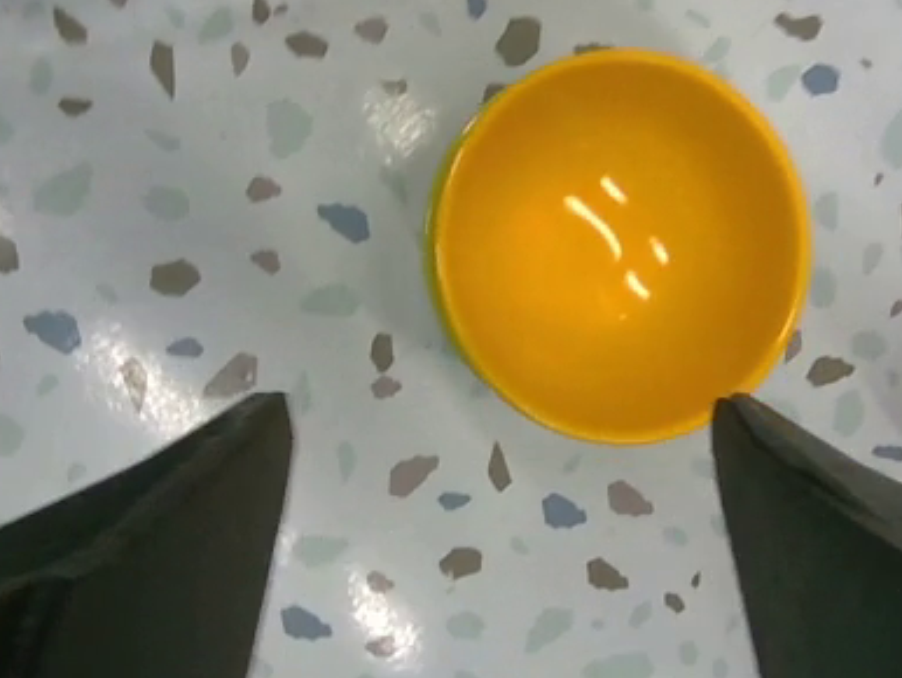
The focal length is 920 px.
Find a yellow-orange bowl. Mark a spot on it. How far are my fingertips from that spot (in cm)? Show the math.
Where the fingertips would meet: at (498, 415), depth ≈ 14.9 cm
Yellow-orange bowl: at (620, 225), depth ≈ 30.7 cm
Ahead = object depth − fingertip depth = 30.7 − 14.9 = 15.8 cm
Right of the fingertips ≈ 3.9 cm
Down from the fingertips ≈ -4.4 cm
Distance = √(ahead² + right² + down²) = √(15.8² + 3.9² + (-4.4)²) = 16.9 cm
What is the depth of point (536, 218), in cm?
30.1
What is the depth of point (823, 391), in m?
0.366
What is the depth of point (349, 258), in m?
0.321
